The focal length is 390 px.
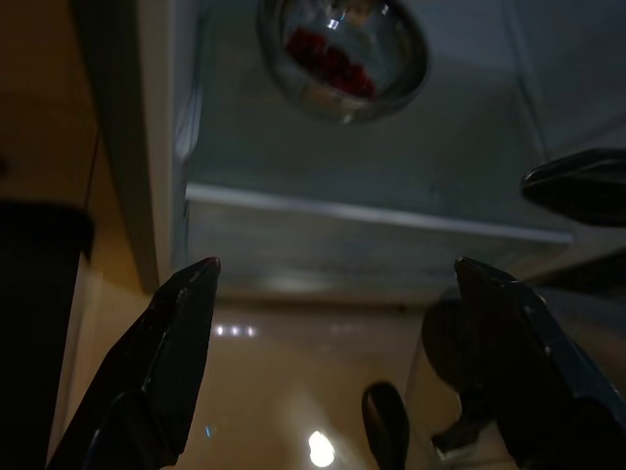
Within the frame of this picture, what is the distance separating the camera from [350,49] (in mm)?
386

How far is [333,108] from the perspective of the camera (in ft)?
1.195

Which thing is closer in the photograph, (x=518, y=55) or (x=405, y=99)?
(x=405, y=99)

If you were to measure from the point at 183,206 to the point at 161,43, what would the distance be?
0.702ft

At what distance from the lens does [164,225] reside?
35.6 cm

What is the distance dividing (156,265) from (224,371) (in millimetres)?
193

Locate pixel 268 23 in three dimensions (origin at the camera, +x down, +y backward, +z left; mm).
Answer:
(-177, -323, 37)

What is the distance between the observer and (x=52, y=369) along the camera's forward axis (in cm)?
49.0

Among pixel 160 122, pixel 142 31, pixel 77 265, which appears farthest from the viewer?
pixel 77 265

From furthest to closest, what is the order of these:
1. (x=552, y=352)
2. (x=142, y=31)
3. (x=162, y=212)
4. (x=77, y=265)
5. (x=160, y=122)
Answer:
(x=77, y=265)
(x=162, y=212)
(x=160, y=122)
(x=142, y=31)
(x=552, y=352)

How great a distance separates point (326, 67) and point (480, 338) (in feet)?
1.075

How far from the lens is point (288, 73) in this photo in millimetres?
344

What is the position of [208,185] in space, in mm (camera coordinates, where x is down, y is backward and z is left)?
(-45, -350, 93)

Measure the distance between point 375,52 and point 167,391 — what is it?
39.4cm

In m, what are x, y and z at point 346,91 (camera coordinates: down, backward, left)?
(-0.133, -0.360, -0.031)

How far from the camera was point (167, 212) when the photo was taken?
13.00 inches

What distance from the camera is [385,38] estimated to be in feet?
1.284

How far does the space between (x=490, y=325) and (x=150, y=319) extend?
74mm

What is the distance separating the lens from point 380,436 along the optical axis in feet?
1.930

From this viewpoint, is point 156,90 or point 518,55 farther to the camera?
point 518,55

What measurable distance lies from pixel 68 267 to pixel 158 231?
260 mm

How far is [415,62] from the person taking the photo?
14.49 inches

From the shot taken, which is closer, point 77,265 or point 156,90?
point 156,90
